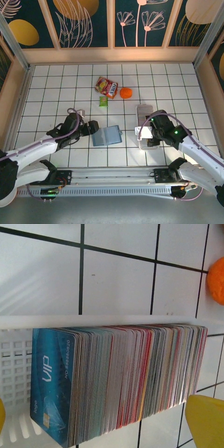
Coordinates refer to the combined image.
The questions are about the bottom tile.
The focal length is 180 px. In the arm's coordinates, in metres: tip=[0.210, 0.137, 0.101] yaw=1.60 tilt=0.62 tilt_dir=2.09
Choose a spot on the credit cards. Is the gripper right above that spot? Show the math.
Credit cards: at (117, 383)
Spot straight below the gripper: (60, 378)
Gap right in the picture ≈ 0.043 m
Gap up in the picture ≈ -0.011 m
Picture right, in the arm's axes = (cos(yaw), sin(yaw)) = (cos(1.60), sin(1.60)) = (-0.029, 1.000)
Picture up, in the arm's axes = (-sin(yaw), cos(yaw)) = (-1.000, -0.029)
Move = gap right · picture right + gap up · picture up = 0.043 · (-0.029, 1.000) + (-0.011) · (-1.000, -0.029) = (0.010, 0.043) m
New position = tip + move = (0.210, 0.137) + (0.010, 0.043) = (0.220, 0.180) m
Length of the move = √(0.010² + 0.043²) = 0.044 m
Lined up (within 0.02 m)? 0.044 ≥ 0.02, so no
